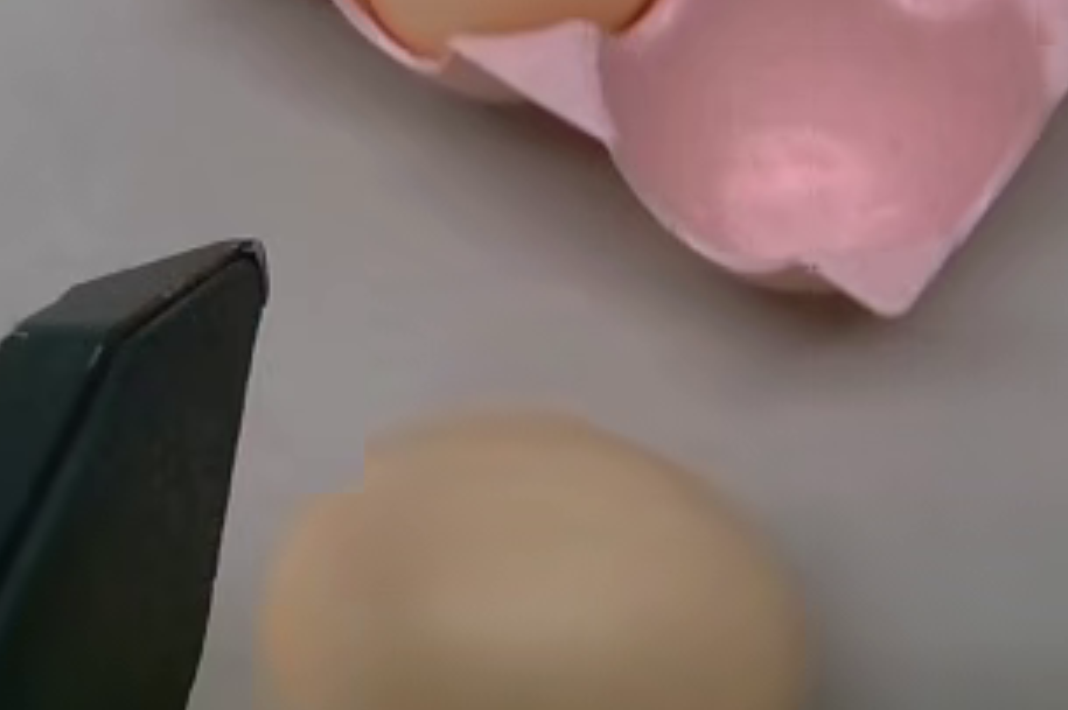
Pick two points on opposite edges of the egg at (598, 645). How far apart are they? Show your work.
Physical size ~ 4.8 cm
Edge pixels: (260, 645), (810, 645)
Apparent size = 810 - 260 = 550 px
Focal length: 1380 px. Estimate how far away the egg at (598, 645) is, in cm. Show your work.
Depth = focal length * physical size / apparent size = 1380 * 4.8 / 550 = 12.0 cm
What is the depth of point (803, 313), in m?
0.168
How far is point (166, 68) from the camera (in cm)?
19.0
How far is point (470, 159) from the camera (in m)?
0.181
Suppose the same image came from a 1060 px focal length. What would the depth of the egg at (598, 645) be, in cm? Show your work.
Depth = focal length * physical size / apparent size = 1060 * 4.8 / 550 = 9.3 cm
